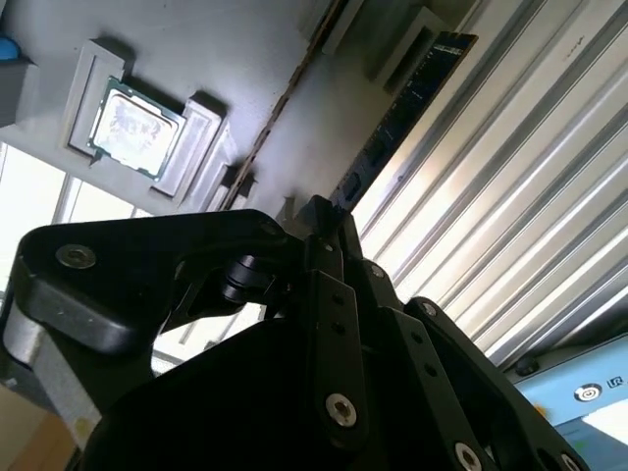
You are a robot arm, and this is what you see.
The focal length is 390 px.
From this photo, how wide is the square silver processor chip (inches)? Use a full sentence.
The real-world width of the square silver processor chip is close to 1.4 in.
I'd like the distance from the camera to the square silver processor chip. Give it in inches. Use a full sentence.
The square silver processor chip sits 7.2 in from the camera.
